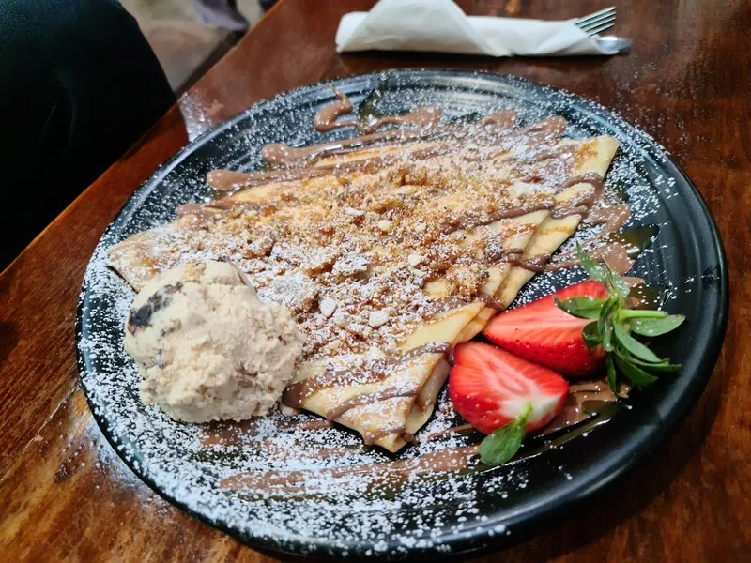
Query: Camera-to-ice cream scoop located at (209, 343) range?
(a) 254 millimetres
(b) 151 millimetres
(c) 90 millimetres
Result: a
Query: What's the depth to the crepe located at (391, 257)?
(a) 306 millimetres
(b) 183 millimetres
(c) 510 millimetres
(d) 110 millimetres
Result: a
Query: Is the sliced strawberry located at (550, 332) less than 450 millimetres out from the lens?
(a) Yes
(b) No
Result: a
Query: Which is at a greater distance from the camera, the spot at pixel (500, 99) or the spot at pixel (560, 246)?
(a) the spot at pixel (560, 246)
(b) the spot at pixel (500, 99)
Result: b
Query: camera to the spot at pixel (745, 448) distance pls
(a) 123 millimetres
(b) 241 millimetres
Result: b
